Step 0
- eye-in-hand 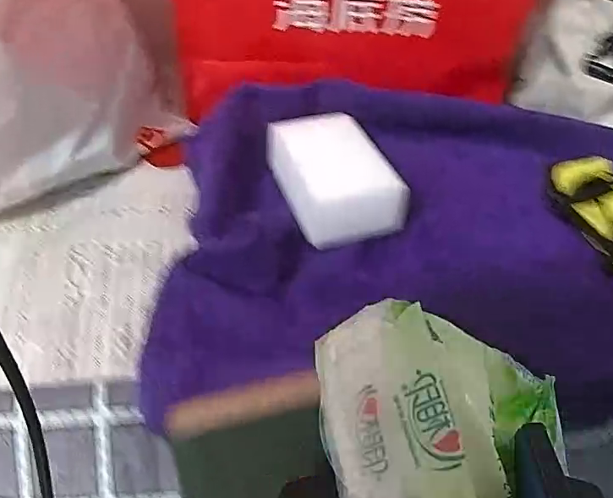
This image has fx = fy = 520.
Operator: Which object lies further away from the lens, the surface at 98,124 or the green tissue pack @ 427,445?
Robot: surface at 98,124
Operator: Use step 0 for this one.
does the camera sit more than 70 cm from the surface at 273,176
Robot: nope
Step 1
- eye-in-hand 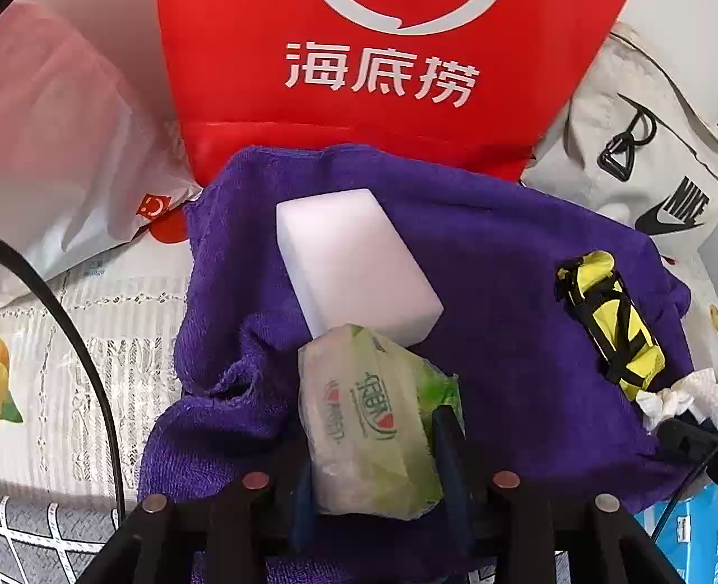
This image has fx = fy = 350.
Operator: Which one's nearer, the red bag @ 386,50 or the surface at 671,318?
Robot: red bag @ 386,50
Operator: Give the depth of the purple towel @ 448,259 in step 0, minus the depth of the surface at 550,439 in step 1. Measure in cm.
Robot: 13
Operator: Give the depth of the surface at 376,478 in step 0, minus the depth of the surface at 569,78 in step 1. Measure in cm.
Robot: -4
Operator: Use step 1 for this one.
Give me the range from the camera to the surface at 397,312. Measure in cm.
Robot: 14
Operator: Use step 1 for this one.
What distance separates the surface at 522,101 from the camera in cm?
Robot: 16
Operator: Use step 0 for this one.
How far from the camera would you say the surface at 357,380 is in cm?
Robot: 11
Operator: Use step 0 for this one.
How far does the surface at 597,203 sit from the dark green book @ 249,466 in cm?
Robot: 28
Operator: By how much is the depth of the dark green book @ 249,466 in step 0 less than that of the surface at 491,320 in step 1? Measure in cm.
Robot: 3
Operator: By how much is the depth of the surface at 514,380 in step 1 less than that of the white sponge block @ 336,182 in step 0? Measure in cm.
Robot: 9
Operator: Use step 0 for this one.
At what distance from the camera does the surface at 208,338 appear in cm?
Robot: 21
